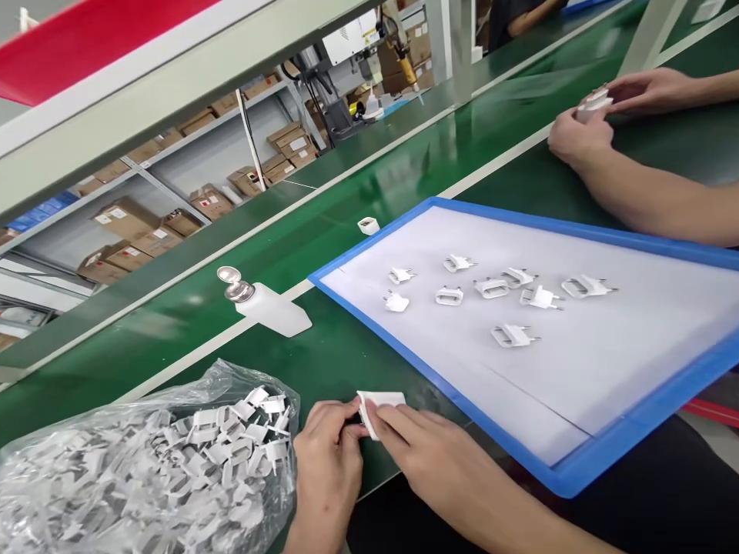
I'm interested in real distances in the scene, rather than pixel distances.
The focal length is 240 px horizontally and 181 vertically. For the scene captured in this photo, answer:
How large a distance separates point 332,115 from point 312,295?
1349 mm

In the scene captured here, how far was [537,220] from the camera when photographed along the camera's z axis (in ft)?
1.506

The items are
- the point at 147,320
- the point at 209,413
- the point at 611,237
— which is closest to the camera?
the point at 209,413

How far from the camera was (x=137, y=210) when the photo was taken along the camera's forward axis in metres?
2.182

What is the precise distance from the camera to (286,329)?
407 mm

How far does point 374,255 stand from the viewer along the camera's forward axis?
497 millimetres

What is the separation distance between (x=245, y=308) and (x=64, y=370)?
76.5 cm

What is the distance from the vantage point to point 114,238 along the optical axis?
2354mm

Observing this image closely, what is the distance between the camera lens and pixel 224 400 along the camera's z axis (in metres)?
0.355

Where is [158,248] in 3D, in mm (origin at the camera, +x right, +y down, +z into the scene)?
(-2514, -453, 2414)

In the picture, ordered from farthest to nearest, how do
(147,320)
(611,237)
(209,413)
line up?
(147,320), (611,237), (209,413)

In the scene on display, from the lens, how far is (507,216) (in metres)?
0.481

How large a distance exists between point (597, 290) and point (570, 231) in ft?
0.505

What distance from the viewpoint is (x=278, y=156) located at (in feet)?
9.249

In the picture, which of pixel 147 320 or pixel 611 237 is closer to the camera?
pixel 611 237

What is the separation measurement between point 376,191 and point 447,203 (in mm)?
1238

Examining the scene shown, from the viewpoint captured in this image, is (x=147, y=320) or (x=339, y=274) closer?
(x=339, y=274)

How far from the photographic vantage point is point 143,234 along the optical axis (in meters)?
2.322

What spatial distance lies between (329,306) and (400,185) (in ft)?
4.963

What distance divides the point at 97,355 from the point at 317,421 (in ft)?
2.601

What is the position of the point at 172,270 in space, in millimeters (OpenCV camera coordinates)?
(-1025, -46, 1072)

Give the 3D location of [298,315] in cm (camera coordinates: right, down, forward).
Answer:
(-13.2, 9.4, 42.5)
